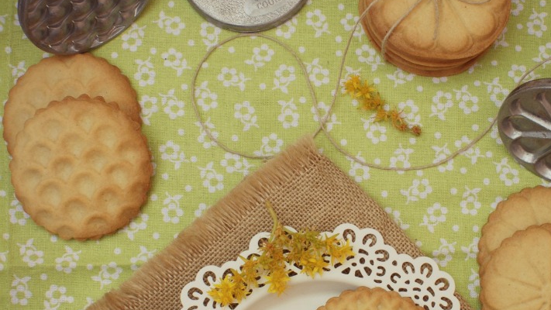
Q1. How far off is the shortbread biscuit seen at <80, 167> from whoever took this picture? (in meters)
A1. 0.539 m.

Q2. Please tell me the depth of the sunburst patterned cookie seen at <549, 293> as seen from the camera. (in meters)
A2. I'd estimate 0.539 m.

Q3. what's the real distance the sunburst patterned cookie seen at <549, 293> to the yellow flower sprig seen at <280, 262>
(in meters)
A3. ~0.144 m

Q4. i need the depth for the yellow flower sprig seen at <280, 262>
(in meters)
A4. The camera is 0.528 m from the yellow flower sprig seen at <280, 262>.

Q5. Tell me if the spot at <521, 264> is beyond 0.2 m from the camera. Yes or no?
A5. Yes.

